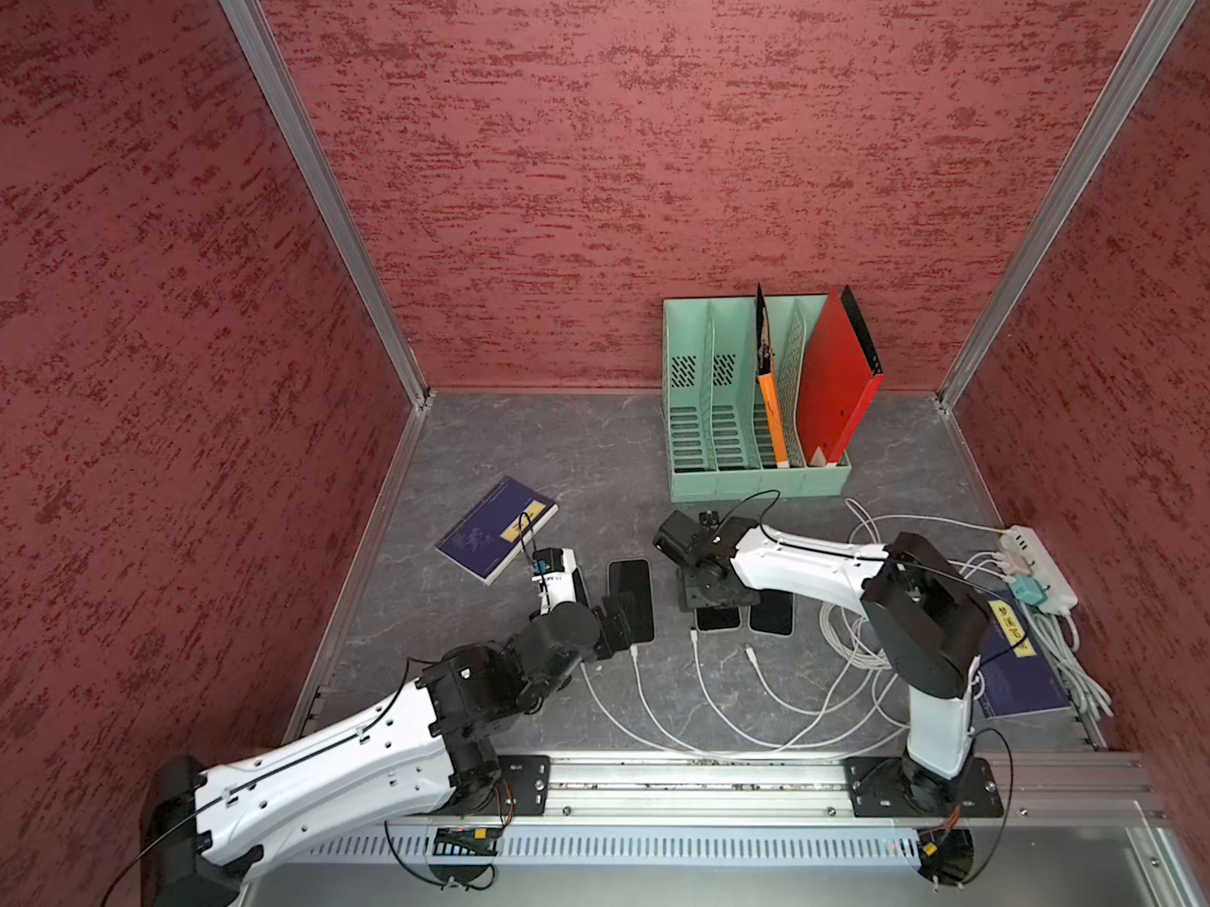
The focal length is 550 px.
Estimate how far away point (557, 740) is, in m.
0.795
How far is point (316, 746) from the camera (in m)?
0.477
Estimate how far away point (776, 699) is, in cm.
82.4
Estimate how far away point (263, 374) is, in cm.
78.0
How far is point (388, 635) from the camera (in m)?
0.888
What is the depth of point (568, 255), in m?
1.011
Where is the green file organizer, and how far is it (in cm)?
(719, 437), 115.4 cm
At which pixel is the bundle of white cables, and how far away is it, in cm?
(988, 572), 92.4 cm
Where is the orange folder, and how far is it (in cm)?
(763, 338), 90.0 cm
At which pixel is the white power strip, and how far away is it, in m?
(1060, 597), 0.900 m
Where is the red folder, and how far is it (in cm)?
(834, 372), 99.7 cm
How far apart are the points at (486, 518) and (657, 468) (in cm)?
33.9
